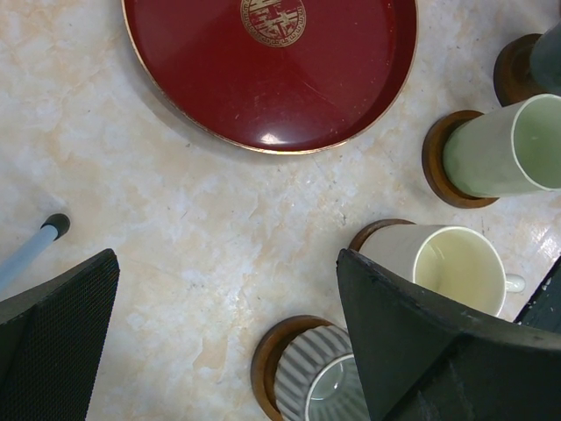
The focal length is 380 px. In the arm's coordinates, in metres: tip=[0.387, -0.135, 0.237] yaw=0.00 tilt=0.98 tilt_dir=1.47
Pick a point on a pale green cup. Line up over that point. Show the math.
Pale green cup: pixel (544, 123)
Spot straight below the gripper: (194, 255)
Offset right in the image ≈ 0.329 m
Offset up in the image ≈ 0.125 m
Image right, in the arm's axes = (cos(yaw), sin(yaw)) = (cos(0.00), sin(0.00)) = (1.000, 0.000)
Image up, in the arm's axes = (-sin(yaw), cos(yaw)) = (0.000, 1.000)
Move = offset right × image right + offset up × image up = 0.329 × (1.000, 0.000) + 0.125 × (0.000, 1.000) = (0.329, 0.125) m
Target = tip + move = (0.387, -0.135) + (0.329, 0.125) = (0.716, -0.010) m
Length of the move = √(0.329² + 0.125²) = 0.352 m
Already lined up (within 0.02 m)? 0.352 ≥ 0.02, so no
